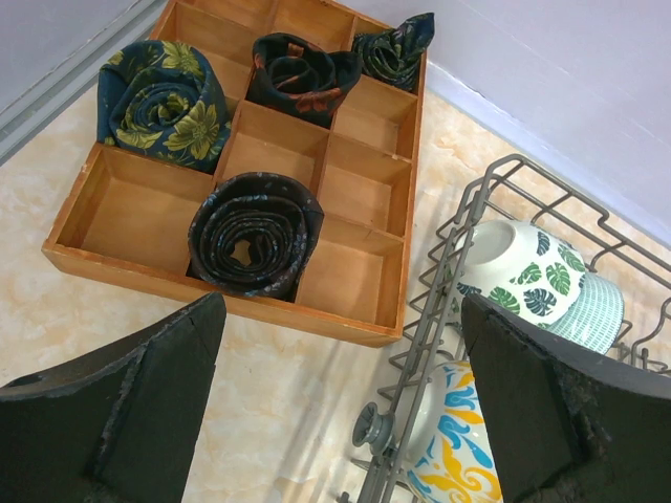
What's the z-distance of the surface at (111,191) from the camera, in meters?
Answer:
0.334m
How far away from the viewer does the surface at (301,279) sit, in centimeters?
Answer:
31.2cm
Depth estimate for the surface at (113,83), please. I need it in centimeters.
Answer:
29.4cm
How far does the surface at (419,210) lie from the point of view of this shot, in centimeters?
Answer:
43.8cm
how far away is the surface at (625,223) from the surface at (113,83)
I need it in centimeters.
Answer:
60.8cm
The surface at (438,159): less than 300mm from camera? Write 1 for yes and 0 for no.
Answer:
0
